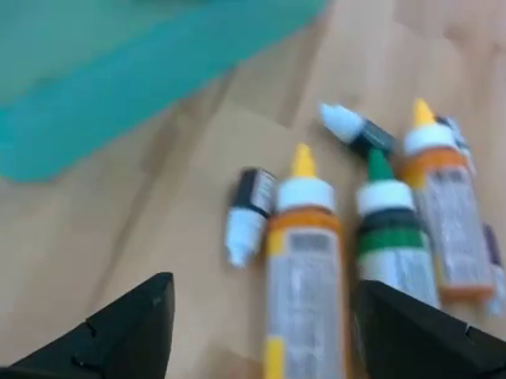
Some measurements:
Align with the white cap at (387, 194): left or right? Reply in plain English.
From the hand's current position, the white cap at (387, 194) is to the right.
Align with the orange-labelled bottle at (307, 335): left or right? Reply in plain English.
From the hand's current position, the orange-labelled bottle at (307, 335) is to the right.
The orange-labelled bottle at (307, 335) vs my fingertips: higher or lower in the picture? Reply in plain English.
The orange-labelled bottle at (307, 335) is lower in the picture.
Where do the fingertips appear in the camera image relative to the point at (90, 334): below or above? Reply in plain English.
The fingertips appear above the point at (90, 334) in the camera image.
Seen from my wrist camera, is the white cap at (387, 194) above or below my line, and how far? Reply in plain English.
Seen from the wrist camera, the white cap at (387, 194) sits off the gripper axis vertically, at 2 millimeters up.
